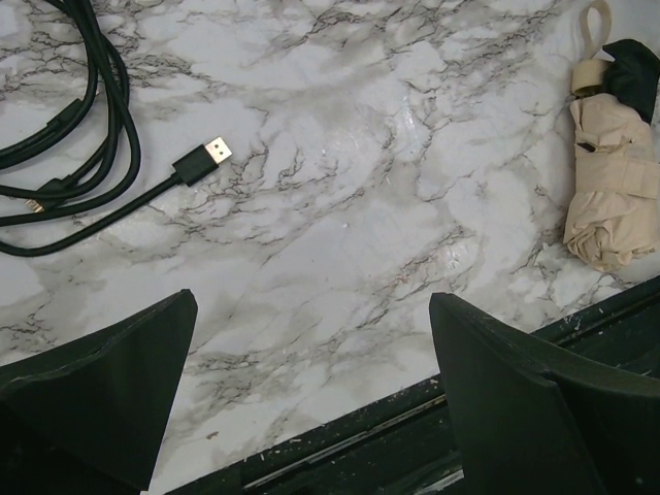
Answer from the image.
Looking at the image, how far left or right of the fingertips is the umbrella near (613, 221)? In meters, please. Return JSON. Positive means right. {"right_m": 0.233}
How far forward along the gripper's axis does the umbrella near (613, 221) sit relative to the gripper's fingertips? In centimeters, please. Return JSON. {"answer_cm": 14.5}
